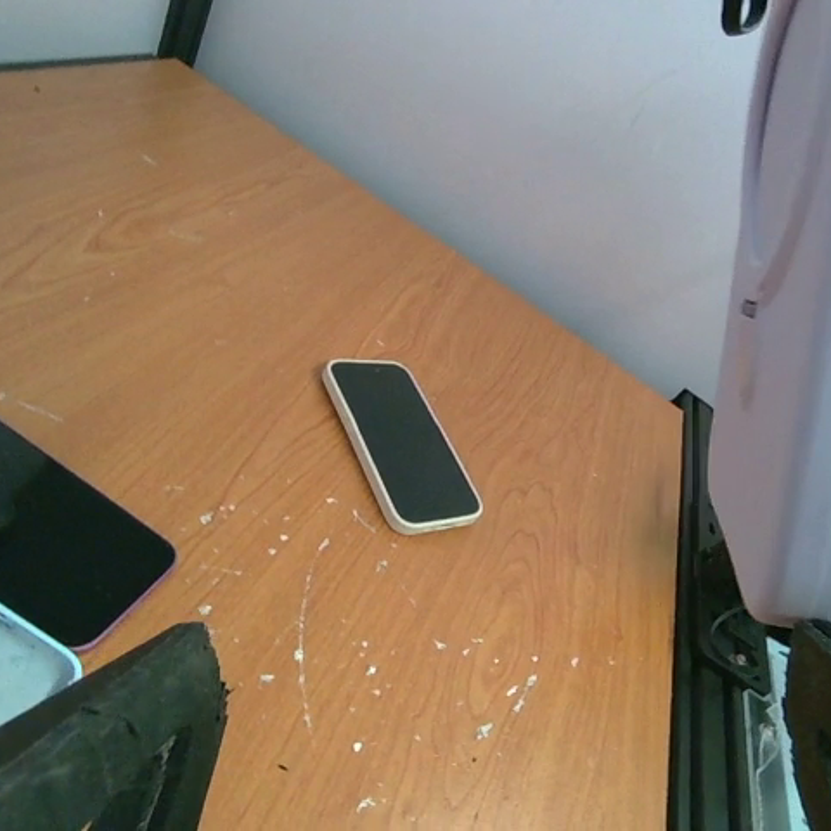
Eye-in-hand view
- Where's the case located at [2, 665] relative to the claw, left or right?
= left
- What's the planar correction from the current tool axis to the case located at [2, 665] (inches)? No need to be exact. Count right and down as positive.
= (-8, 5)
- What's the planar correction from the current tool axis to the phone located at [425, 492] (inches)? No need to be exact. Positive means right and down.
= (-2, 7)
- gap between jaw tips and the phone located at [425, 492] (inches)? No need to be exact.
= 15
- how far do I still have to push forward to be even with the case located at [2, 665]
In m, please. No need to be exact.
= 0.13
